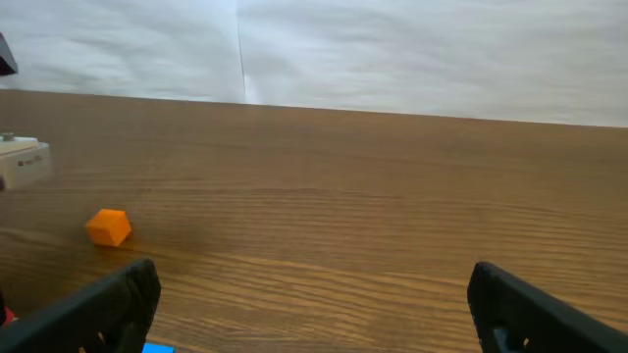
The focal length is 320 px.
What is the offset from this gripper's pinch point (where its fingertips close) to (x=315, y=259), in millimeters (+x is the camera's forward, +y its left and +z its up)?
(216, -3, -48)

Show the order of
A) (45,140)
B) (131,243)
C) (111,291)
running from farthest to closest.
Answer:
(45,140), (131,243), (111,291)

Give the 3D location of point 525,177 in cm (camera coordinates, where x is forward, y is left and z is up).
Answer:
(43.7, -29.2, 0.3)

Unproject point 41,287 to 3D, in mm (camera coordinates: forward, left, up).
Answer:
(285, 242, -96)

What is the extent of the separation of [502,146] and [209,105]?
1.742ft

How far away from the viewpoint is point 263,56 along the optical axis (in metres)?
0.588

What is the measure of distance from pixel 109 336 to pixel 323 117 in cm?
54.1

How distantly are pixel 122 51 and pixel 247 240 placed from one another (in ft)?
1.724

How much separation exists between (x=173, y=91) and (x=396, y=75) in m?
0.445

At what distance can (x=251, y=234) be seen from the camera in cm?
34.4

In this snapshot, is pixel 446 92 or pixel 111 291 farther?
pixel 446 92

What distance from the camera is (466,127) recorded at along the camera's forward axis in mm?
563

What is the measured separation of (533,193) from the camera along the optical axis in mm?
408

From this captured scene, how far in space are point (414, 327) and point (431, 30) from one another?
0.462 meters

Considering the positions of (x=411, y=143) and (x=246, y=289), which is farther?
(x=411, y=143)

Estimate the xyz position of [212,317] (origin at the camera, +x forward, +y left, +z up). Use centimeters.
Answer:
(26.3, 8.2, -11.3)

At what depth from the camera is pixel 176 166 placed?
1.500ft

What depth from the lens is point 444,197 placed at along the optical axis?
0.401 meters

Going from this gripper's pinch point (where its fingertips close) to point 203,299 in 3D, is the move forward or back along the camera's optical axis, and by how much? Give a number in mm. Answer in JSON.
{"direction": "forward", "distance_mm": 177}

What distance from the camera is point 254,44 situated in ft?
1.900

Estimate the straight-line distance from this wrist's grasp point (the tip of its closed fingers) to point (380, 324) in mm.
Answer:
191

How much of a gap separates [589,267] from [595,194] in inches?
5.82

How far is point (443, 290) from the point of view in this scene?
0.287 metres

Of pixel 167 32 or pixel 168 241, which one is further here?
pixel 167 32

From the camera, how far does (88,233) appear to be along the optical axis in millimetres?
342

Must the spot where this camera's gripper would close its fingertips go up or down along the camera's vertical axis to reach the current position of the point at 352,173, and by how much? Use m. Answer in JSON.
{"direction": "up", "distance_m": 0.040}

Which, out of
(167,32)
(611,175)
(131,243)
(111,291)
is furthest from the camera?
(167,32)
